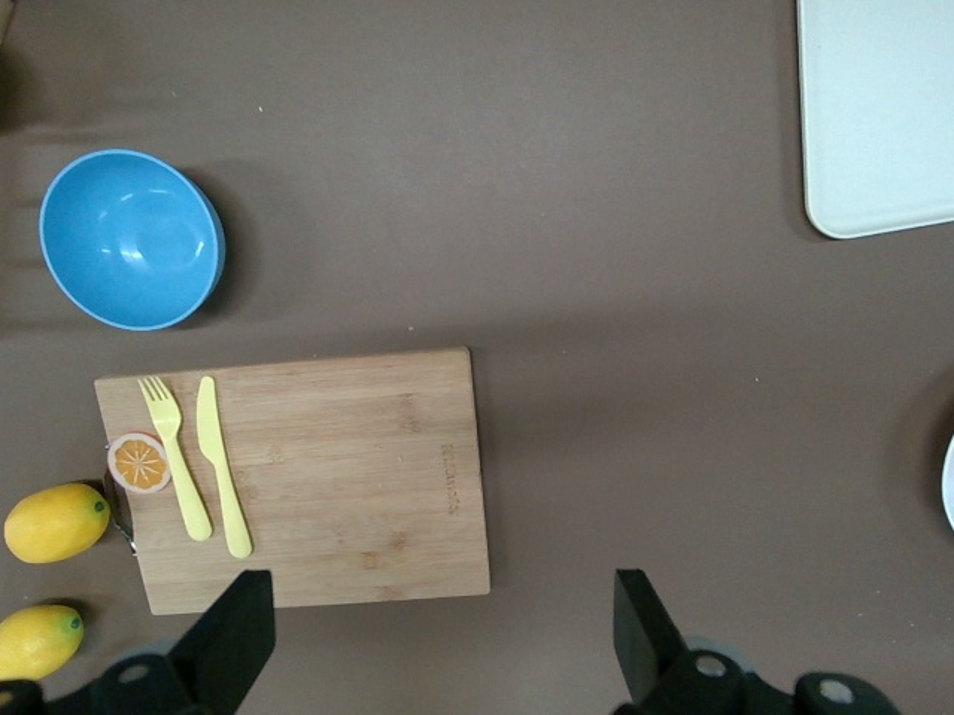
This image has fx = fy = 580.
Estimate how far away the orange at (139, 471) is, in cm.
53.4
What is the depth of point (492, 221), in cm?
48.5
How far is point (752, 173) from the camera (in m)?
0.476
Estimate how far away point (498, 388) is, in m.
0.516
